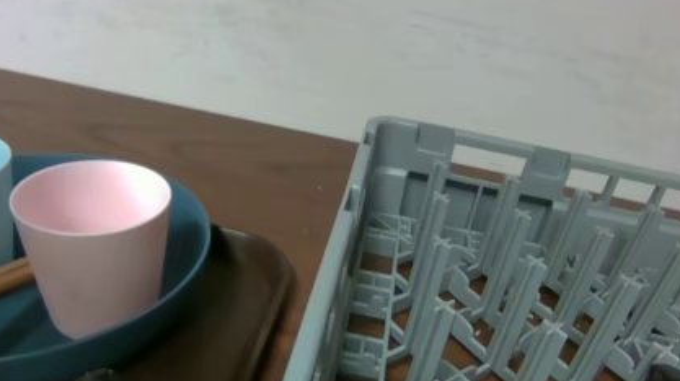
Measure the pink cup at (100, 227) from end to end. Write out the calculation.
Physical size ≈ 9.3 cm
Opposite edges: (77, 161), (131, 316)
Size in pixels = √((131 - 77)² + (316 - 161)²) = 164 px
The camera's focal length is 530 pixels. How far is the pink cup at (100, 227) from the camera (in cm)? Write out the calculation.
Distance = focal length × physical size / size in pixels = 530 × 9.3 / 164 = 30.1 cm
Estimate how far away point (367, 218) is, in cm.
39.6
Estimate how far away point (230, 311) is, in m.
0.339
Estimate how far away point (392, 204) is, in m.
0.406
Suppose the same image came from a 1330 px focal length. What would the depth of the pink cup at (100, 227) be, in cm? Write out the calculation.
Distance = focal length × physical size / size in pixels = 1330 × 9.3 / 164 = 75.4 cm
